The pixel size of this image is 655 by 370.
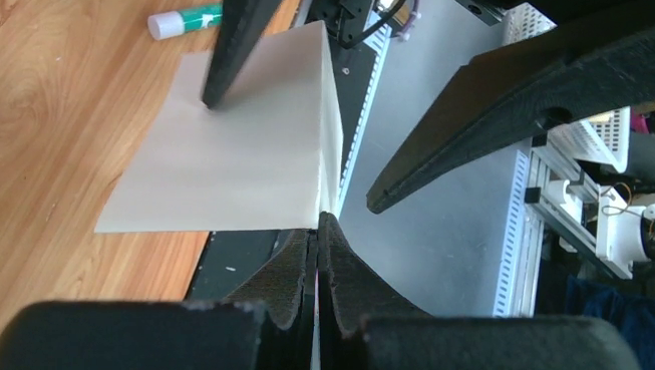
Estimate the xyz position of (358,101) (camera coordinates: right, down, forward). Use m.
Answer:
(0.035, -0.096, 0.498)

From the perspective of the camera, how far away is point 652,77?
0.096 meters

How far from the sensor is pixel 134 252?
33.6 cm

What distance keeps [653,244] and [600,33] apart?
1.043 meters

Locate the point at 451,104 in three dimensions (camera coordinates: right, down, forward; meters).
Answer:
(0.044, -0.029, 0.155)

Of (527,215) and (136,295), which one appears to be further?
(527,215)

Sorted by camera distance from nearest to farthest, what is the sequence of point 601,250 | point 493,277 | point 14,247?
point 14,247, point 493,277, point 601,250

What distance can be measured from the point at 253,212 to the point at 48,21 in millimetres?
285

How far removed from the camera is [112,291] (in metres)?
0.325

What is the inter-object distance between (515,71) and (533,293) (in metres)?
0.714

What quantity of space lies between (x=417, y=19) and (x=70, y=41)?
432mm

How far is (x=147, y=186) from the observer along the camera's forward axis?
0.446 ft

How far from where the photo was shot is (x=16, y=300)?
286mm

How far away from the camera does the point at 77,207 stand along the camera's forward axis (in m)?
0.312

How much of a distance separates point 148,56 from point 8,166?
133 millimetres

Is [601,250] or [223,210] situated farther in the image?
[601,250]

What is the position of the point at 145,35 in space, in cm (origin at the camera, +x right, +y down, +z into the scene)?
(-15.0, -12.4, 35.1)

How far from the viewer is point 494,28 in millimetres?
719

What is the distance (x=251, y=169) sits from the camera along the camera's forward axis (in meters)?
0.138

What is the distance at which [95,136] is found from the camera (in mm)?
322

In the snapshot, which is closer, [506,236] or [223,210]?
[223,210]

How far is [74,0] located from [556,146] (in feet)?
2.507

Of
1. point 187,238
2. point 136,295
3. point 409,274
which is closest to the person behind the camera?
point 136,295
